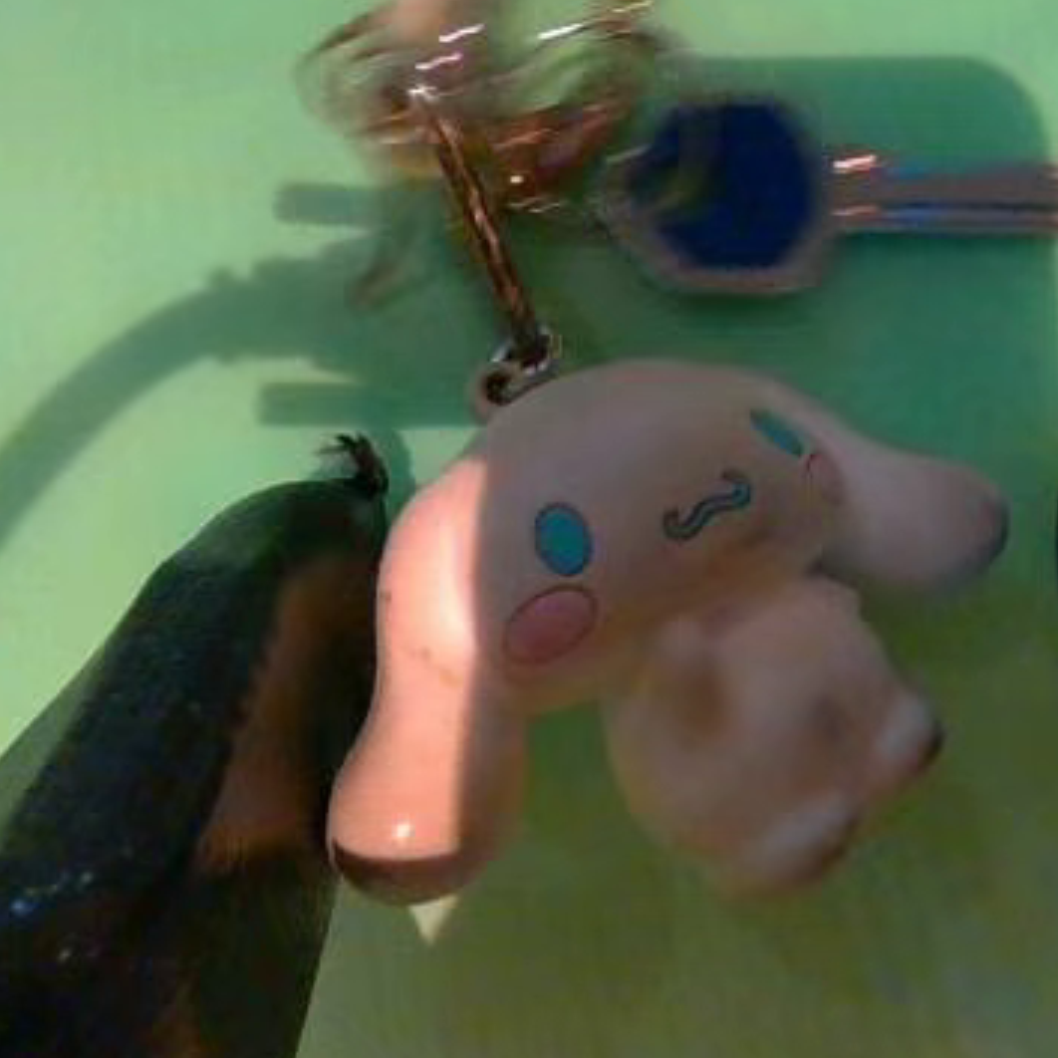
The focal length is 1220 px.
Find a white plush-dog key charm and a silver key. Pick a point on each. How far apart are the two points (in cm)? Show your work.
White plush-dog key charm: pixel (647, 545), depth ≈ 8.2 cm
Silver key: pixel (727, 204), depth ≈ 10.7 cm
Offset across the image ≈ 2.8 cm
Depth offset = 10.7 − 8.2 = 2.5 cm
Distance = √(offset across the image² + depth offset²) = √(2.8² + 2.5²) = 3.8 cm
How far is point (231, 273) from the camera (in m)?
0.11
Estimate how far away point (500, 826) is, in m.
0.08
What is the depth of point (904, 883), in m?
0.09
